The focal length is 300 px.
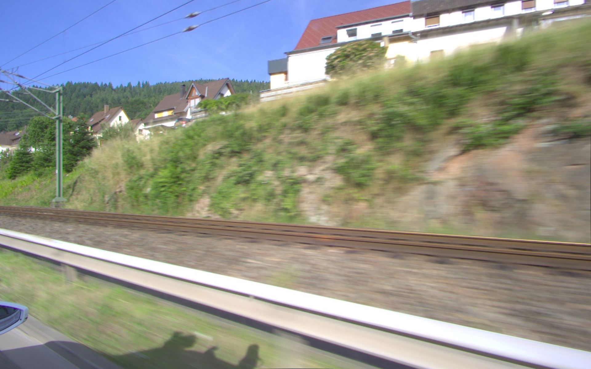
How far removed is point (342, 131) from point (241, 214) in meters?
4.75

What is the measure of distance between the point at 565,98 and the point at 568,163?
4.59 ft

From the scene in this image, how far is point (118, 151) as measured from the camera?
17.9 metres

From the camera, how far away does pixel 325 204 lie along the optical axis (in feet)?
31.9

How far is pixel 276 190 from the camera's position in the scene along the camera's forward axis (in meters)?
10.9

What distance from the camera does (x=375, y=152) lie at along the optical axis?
9.69 m

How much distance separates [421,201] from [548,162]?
2881 mm

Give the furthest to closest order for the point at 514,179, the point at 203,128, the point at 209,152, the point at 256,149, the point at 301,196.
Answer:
the point at 203,128 > the point at 209,152 > the point at 256,149 > the point at 301,196 > the point at 514,179

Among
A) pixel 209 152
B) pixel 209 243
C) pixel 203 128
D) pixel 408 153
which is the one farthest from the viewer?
pixel 203 128

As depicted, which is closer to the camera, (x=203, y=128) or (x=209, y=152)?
(x=209, y=152)

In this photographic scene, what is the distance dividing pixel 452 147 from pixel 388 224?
2602 mm

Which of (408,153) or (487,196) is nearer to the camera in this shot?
(487,196)

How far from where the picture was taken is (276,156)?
36.7ft

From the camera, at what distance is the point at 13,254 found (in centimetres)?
620

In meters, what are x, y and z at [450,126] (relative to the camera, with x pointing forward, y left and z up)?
(8.28, -4.23, 1.69)

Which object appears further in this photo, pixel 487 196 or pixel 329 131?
pixel 329 131

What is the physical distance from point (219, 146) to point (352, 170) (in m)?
6.52

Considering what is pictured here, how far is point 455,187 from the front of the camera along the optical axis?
25.8ft

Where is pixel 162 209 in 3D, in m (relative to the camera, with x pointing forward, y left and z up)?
(13.84, 6.12, -0.84)

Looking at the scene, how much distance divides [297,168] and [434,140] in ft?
14.5

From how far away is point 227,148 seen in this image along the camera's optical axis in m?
12.6

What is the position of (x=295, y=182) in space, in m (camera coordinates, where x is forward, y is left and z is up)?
(10.62, 0.02, 0.25)

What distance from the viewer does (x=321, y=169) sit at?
1021cm
